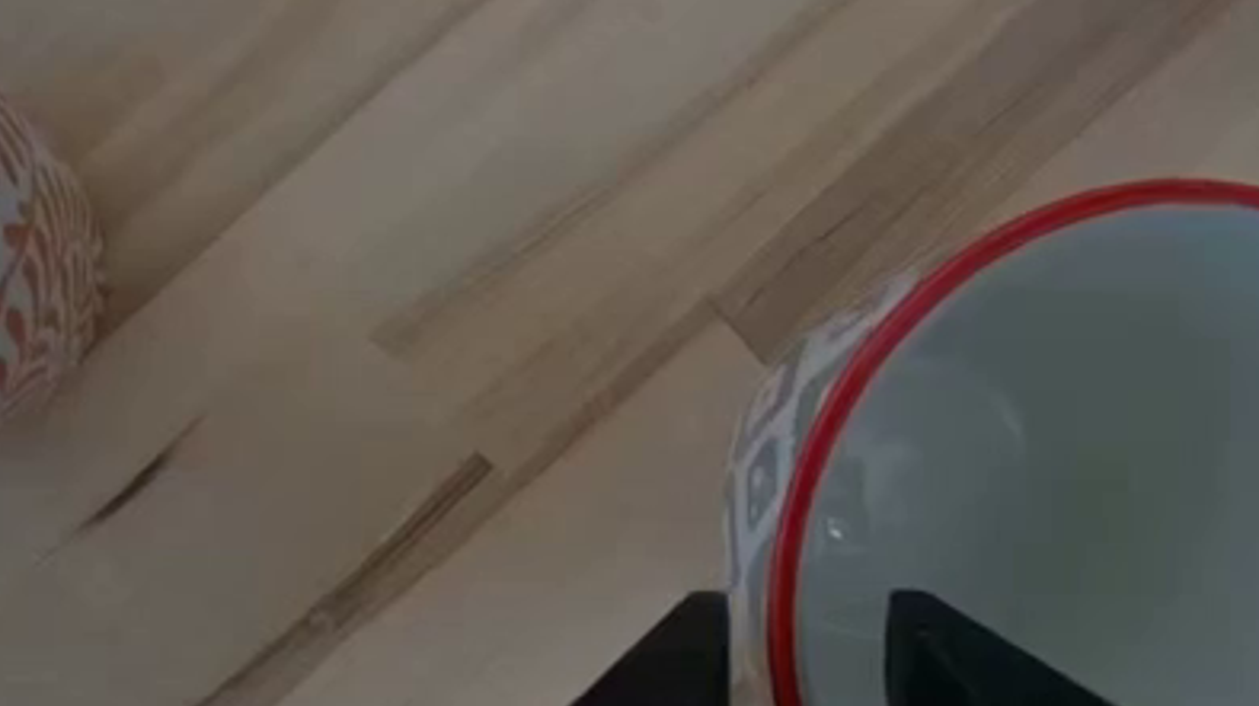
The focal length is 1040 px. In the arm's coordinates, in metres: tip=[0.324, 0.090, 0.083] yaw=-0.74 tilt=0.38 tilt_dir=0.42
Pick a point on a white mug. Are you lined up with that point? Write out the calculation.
White mug: at (1167, 531)
Spot straight below the gripper: (822, 644)
Error right in the picture ~ 0.057 m
Error up in the picture ~ 0.009 m
Picture right, in the arm's axes = (cos(yaw), sin(yaw)) = (cos(-0.74), sin(-0.74)) = (0.738, -0.674)
Picture up, in the arm's axes = (-sin(yaw), cos(yaw)) = (0.674, 0.738)
Move = error right * picture right + error up * picture up = 0.057 * (0.738, -0.674) + 0.009 * (0.674, 0.738) = (0.048, -0.032) m
Target = tip + move = (0.324, 0.090) + (0.048, -0.032) = (0.372, 0.058) m
Length of the move = sqrt(0.048**2 + (-0.032)**2) = 0.058 m
Lined up (within 0.02 m)? 0.058 >= 0.02, so no
